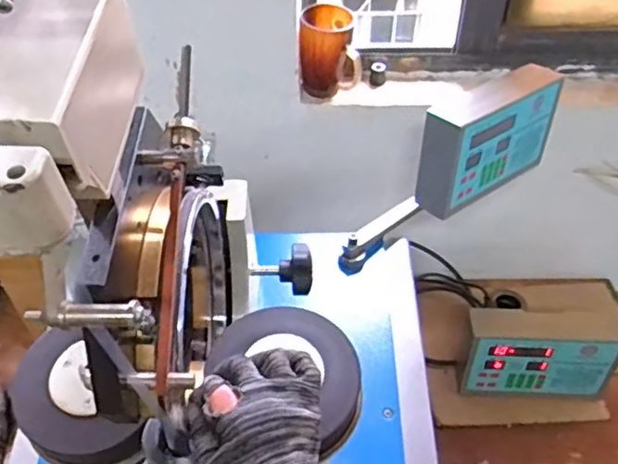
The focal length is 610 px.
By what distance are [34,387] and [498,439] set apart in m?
0.703

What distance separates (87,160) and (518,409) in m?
0.898

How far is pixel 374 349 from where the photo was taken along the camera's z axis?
78.3 cm

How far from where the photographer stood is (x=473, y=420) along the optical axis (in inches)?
37.51

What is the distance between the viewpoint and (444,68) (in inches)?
38.95

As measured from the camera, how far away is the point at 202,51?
34.51 inches

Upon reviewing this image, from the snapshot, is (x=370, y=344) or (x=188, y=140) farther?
(x=370, y=344)

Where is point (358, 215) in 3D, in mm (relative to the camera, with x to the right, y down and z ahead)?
(84, -28, 1049)

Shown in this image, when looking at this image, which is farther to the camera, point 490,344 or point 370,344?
point 490,344

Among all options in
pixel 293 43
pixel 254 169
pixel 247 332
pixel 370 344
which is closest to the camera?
pixel 247 332

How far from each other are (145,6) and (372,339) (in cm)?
55.0

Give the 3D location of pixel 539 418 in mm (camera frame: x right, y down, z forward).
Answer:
(360, 291, 951)

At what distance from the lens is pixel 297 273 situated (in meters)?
0.723

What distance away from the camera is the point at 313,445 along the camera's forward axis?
1.511 ft

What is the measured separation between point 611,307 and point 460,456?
15.57 inches

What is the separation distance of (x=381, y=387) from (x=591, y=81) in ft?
1.966

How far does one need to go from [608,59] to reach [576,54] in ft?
0.162

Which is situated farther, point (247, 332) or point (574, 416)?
point (574, 416)

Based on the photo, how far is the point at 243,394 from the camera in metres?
0.445

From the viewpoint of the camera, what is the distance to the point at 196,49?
87.3 cm

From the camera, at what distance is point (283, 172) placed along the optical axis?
1.024 metres

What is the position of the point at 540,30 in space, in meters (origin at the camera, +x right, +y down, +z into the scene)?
(0.359, -0.313, 0.961)

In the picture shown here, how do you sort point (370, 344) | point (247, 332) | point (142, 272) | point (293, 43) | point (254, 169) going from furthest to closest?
point (254, 169) → point (293, 43) → point (370, 344) → point (247, 332) → point (142, 272)
